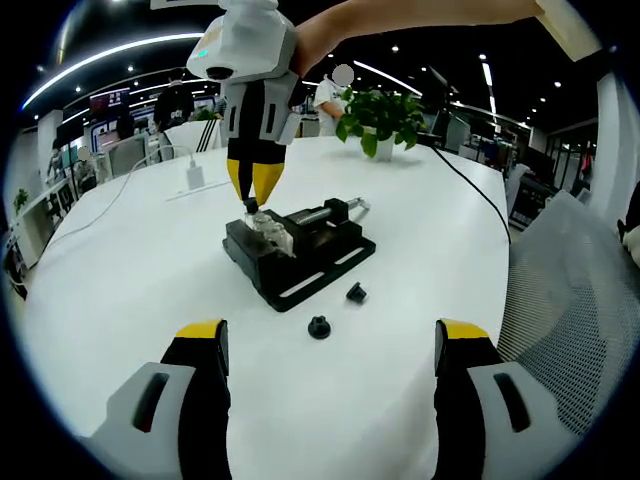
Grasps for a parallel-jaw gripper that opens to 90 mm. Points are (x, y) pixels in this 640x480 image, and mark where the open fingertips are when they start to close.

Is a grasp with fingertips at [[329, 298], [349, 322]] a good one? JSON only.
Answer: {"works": false, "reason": "misses"}

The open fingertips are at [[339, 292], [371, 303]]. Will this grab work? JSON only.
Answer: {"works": true}

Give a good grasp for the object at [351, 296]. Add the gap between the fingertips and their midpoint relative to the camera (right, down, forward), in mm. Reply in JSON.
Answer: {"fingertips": [[334, 293], [375, 302]], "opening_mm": 40, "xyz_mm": [25, 61, 191]}

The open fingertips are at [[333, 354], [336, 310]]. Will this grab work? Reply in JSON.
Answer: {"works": false, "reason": "slips"}

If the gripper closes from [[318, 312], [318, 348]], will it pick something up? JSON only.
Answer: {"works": true}

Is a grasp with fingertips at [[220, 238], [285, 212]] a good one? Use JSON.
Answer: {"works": true}

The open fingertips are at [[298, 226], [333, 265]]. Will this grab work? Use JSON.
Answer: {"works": true}

